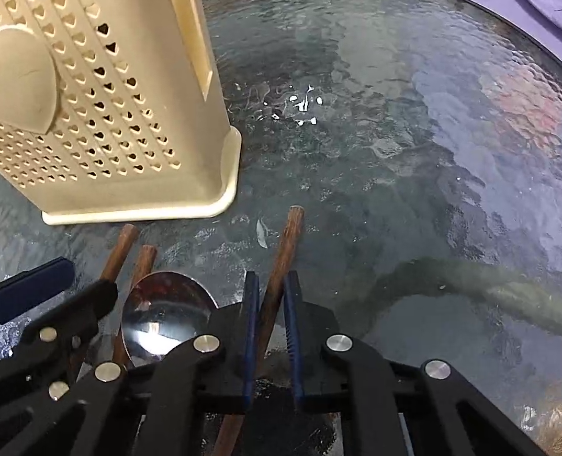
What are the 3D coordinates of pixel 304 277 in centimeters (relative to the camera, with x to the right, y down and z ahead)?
(1.0, 2.1, 13.8)

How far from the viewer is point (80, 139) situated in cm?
11.1

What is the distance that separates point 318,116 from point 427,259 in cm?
10.8

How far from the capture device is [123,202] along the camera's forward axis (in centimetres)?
15.2

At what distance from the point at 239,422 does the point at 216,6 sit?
0.408 metres

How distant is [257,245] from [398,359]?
8.1 centimetres

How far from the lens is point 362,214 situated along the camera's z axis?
0.151 metres

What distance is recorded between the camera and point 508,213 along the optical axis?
0.140 meters

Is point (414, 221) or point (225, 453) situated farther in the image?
point (414, 221)

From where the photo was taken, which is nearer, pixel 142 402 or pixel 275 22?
pixel 142 402

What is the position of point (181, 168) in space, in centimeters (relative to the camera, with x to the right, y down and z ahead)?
(-4.2, -2.5, 13.0)

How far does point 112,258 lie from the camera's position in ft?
0.470

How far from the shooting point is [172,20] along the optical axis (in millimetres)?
82

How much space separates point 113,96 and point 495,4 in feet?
2.021

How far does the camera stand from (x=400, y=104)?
0.615 feet

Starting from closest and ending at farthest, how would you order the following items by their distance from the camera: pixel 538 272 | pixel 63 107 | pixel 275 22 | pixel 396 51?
pixel 63 107
pixel 538 272
pixel 396 51
pixel 275 22

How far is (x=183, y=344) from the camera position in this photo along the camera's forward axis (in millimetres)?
79

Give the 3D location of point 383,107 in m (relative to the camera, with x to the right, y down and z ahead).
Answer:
(0.066, -0.075, 0.187)

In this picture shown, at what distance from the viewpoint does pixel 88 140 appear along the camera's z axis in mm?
111

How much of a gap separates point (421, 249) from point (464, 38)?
23.5 centimetres

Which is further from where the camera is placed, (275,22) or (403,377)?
(275,22)

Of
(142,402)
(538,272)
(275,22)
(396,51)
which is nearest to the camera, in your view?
(142,402)

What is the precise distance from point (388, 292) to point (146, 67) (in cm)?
12.5
